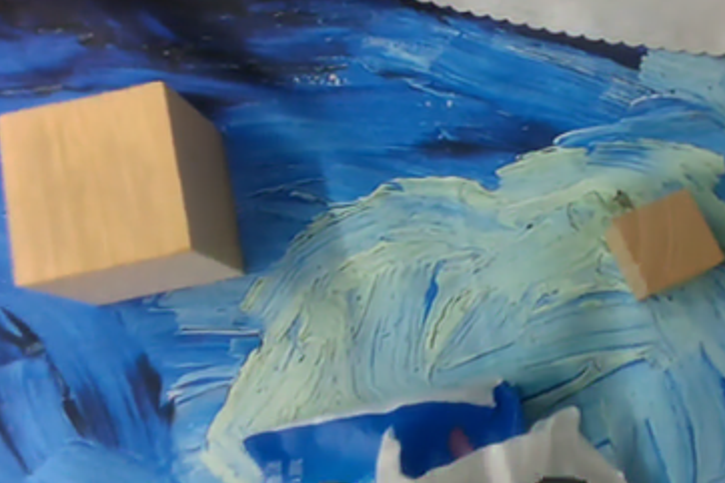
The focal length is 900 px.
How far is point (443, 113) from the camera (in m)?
0.35
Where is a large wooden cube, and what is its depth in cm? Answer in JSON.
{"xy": [115, 191], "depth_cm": 29.6}
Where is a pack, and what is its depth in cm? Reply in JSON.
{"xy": [323, 457], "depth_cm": 29.8}
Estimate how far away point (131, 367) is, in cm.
34.0
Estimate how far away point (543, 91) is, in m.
0.35
